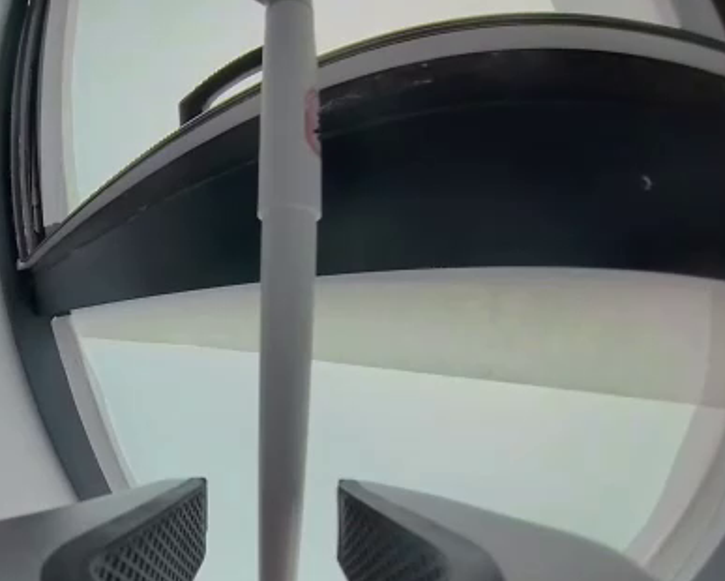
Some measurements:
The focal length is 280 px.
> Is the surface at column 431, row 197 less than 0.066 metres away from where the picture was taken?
No.
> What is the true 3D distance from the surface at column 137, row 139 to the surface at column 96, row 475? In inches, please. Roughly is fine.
The surface at column 137, row 139 and the surface at column 96, row 475 are 25 inches apart.
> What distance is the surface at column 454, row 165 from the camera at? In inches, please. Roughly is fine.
The surface at column 454, row 165 lies at roughly 5 inches from the camera.
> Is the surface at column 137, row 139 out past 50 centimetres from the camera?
No.
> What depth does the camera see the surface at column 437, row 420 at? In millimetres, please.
The surface at column 437, row 420 lies at roughly 195 millimetres from the camera.
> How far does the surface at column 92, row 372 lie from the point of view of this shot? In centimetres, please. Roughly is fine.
The range from the camera to the surface at column 92, row 372 is 34 centimetres.
